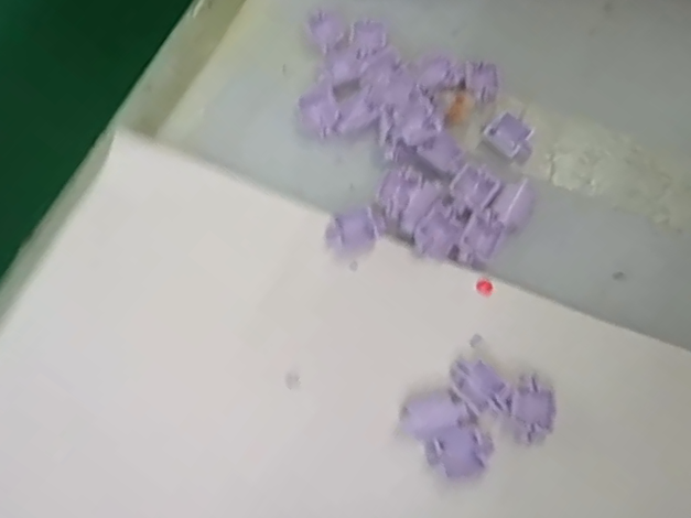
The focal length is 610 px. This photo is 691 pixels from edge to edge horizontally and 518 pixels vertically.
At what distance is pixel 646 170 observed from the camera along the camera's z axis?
0.317 metres

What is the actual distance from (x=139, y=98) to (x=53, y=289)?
0.112 meters

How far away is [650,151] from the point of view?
0.321 m

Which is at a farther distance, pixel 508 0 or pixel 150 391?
pixel 508 0

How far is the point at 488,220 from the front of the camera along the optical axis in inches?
11.75

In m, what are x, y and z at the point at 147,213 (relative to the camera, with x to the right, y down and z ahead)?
(-0.104, -0.024, 0.321)

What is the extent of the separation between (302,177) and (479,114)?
101mm

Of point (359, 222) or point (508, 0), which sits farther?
point (508, 0)

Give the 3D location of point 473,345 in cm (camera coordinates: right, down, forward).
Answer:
(6.0, 4.0, 28.6)

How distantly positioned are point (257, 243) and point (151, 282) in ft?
0.195

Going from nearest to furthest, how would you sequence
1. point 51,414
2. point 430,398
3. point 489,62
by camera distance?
1. point 430,398
2. point 51,414
3. point 489,62

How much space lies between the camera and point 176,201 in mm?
319

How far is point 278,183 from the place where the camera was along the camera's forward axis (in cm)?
31.3

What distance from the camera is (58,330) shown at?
31.7 centimetres

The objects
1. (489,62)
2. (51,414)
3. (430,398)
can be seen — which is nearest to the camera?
(430,398)

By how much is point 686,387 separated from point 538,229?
0.096 meters

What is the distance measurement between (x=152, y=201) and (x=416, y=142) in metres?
0.141

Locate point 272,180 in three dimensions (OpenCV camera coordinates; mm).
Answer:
(-37, -41, 313)

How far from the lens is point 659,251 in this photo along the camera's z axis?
30.1 centimetres

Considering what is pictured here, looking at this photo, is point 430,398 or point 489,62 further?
point 489,62

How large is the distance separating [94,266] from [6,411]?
0.081 meters

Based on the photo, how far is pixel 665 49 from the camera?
34.1 cm

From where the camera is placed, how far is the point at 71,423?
304 mm
